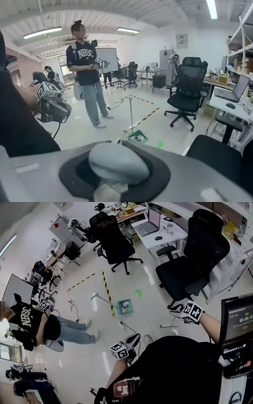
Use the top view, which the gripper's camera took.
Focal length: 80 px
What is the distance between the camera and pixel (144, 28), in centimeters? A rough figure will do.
About 363cm from the camera.
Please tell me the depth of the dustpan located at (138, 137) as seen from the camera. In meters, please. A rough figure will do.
Roughly 1.25m from the viewpoint.
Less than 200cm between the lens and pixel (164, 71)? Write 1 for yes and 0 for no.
0
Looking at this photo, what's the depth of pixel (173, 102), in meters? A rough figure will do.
Somewhere near 1.29m.
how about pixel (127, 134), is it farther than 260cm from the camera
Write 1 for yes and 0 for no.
0
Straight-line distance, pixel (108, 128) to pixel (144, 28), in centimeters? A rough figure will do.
Looks like 505cm.
